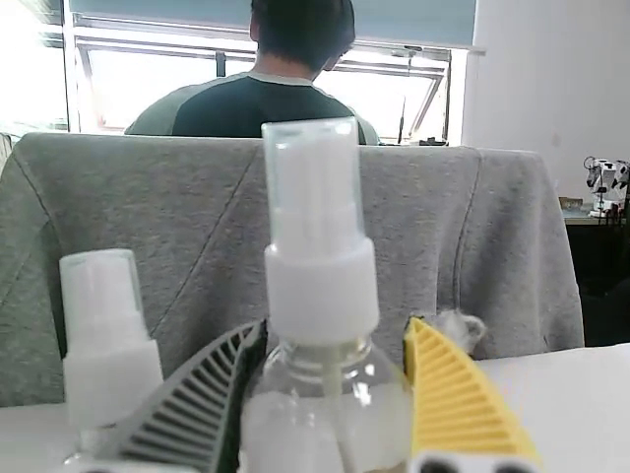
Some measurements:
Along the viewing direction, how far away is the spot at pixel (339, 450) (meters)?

Approx. 0.119m.

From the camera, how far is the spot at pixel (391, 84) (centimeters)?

Approx. 223.2cm.

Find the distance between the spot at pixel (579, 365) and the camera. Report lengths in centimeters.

Approx. 39.3cm.

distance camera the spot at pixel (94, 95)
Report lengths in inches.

Approx. 79.8in.

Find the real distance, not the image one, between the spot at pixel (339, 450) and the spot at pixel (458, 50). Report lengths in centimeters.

Approx. 235.8cm.

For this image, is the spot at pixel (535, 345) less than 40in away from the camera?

Yes.

